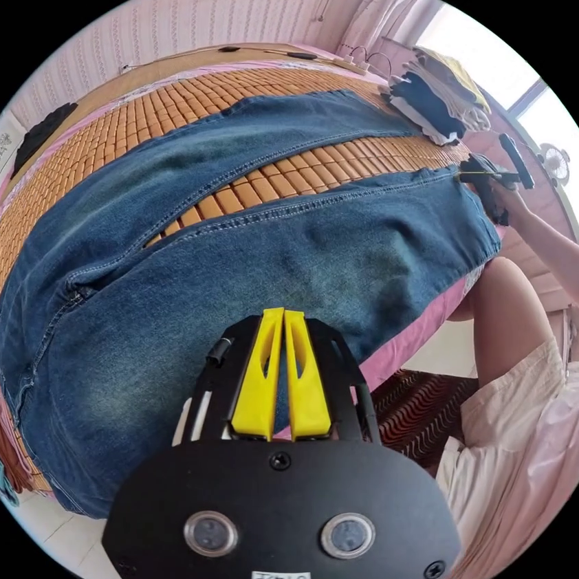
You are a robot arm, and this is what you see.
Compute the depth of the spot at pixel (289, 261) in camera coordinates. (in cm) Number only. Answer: 20.0
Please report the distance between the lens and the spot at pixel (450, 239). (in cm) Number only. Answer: 26.8
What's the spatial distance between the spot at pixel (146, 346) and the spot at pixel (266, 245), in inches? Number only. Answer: 6.1
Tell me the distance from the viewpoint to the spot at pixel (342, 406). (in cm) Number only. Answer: 6.3
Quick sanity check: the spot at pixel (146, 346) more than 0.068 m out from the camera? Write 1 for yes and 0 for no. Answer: 1
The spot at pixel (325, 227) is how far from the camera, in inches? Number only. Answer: 8.7
